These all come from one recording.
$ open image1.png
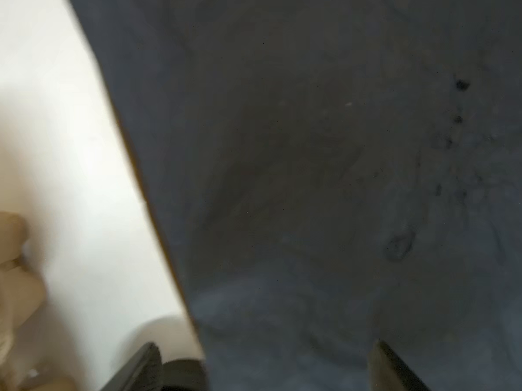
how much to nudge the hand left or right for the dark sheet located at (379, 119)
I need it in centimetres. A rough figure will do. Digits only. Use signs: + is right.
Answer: 4
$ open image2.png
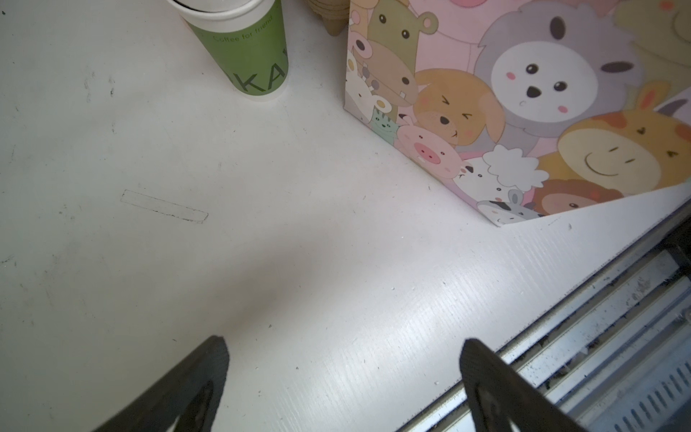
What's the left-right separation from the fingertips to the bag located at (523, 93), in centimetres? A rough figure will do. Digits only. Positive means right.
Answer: 10
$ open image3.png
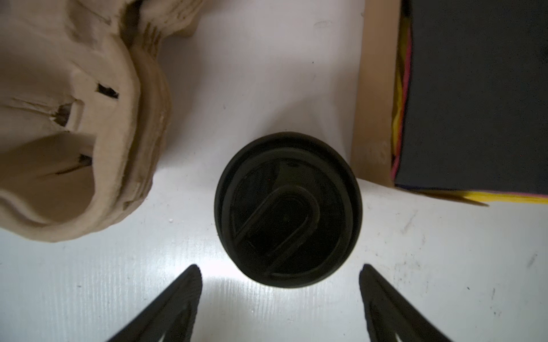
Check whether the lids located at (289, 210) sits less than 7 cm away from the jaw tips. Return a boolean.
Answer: true
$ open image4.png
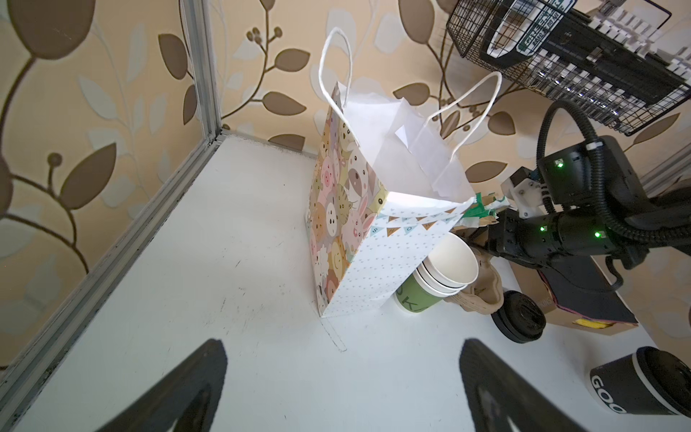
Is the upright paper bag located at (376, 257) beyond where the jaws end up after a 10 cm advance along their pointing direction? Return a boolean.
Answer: true
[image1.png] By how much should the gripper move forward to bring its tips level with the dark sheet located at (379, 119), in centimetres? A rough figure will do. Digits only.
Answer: 3
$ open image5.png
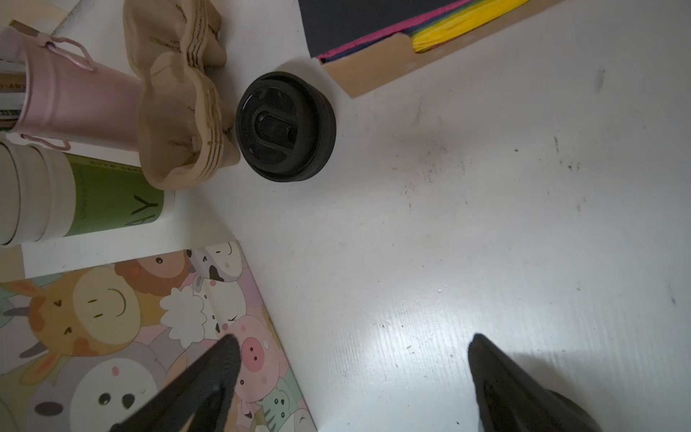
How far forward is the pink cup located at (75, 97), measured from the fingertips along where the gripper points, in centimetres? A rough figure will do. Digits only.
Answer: 21
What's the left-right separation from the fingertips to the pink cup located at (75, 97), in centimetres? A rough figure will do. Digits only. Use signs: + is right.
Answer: -28
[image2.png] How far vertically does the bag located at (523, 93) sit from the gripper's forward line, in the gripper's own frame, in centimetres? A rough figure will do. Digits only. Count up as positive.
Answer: 8
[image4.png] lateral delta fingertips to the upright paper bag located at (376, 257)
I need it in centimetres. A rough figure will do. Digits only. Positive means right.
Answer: 4
